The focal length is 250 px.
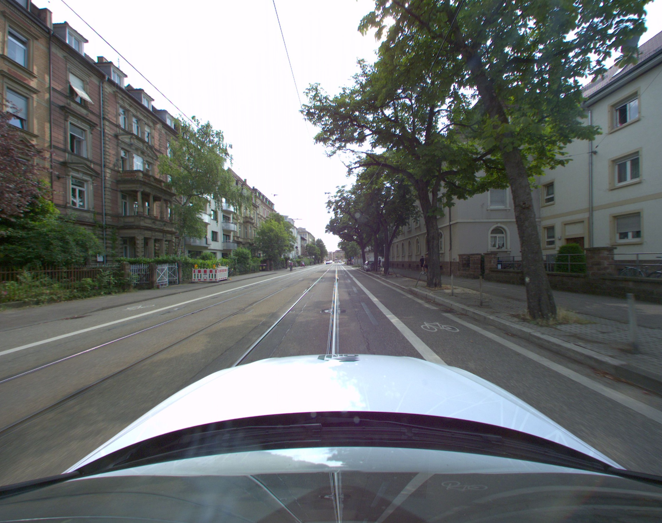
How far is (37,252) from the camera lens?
463 inches

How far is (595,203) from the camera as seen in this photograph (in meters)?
14.1

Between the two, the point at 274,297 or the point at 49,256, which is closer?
the point at 274,297

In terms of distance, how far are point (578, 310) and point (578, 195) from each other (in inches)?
530

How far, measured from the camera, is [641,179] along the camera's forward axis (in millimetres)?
11856

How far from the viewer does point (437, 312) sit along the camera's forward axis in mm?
7503

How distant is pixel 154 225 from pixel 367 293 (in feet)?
63.7

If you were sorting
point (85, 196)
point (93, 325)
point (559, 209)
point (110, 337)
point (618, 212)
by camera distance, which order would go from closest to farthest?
point (110, 337) < point (93, 325) < point (618, 212) < point (559, 209) < point (85, 196)

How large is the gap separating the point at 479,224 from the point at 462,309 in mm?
13116

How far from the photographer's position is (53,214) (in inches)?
559

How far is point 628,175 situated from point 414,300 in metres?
13.7

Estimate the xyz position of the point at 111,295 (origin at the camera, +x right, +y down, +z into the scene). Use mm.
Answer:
(-10400, 1591, 12046)

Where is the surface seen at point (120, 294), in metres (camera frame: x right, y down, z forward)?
(-10.13, 1.59, 12.20)

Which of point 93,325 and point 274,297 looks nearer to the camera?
point 93,325

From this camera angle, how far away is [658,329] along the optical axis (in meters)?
4.55

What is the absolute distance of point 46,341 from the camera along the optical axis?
525 cm

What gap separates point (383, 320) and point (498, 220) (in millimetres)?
16278

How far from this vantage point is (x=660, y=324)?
190 inches

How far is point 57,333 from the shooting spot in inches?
234

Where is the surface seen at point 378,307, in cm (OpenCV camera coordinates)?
(157, 148, 815)

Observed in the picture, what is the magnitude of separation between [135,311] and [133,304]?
1980 millimetres

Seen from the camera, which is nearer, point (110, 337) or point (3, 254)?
point (110, 337)

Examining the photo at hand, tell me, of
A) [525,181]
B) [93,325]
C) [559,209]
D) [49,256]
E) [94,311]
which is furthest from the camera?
[559,209]
